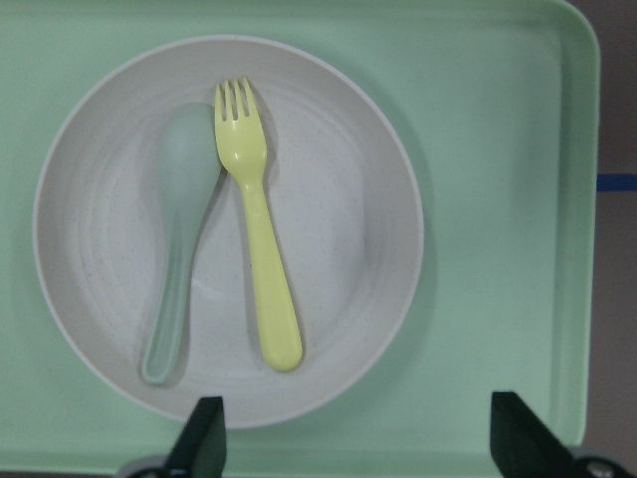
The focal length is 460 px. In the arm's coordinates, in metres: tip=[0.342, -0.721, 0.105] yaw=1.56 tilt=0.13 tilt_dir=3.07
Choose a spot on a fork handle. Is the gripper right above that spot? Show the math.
Fork handle: pixel (280, 336)
Where the gripper would land: (342, 346)
Gap right in the image ≈ -0.035 m
Gap up in the image ≈ 0.008 m
Image right, in the arm's axes = (cos(yaw), sin(yaw)) = (cos(1.56), sin(1.56)) = (0.011, 1.000)
Image up, in the arm's axes = (-sin(yaw), cos(yaw)) = (-1.000, 0.011)
Move = gap right × image right + gap up × image up = -0.035 × (0.011, 1.000) + 0.008 × (-1.000, 0.011) = (-0.008, -0.035) m
Target = tip + move = (0.342, -0.721) + (-0.008, -0.035) = (0.334, -0.756) m
Distance to move = √((-0.008)² + (-0.035)²) = 0.036 m
Lined up (within 0.02 m)? 0.036 ≥ 0.02, so no
